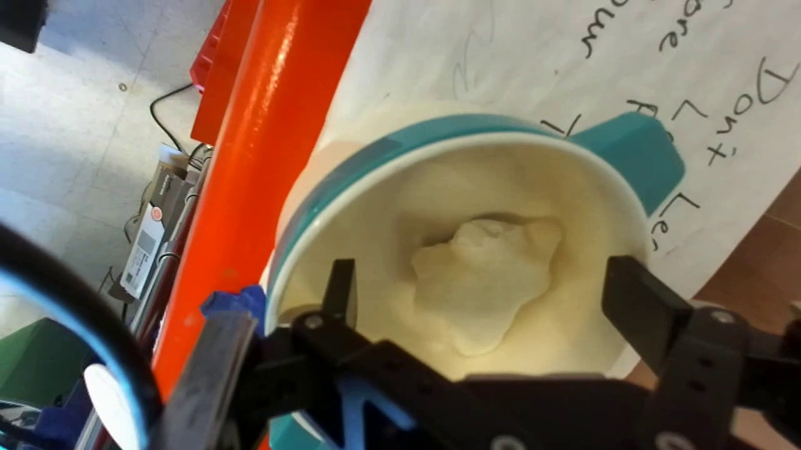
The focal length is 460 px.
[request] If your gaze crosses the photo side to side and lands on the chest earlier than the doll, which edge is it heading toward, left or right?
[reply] right
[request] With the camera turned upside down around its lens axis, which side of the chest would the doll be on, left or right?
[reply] left
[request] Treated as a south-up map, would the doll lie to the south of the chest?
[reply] no
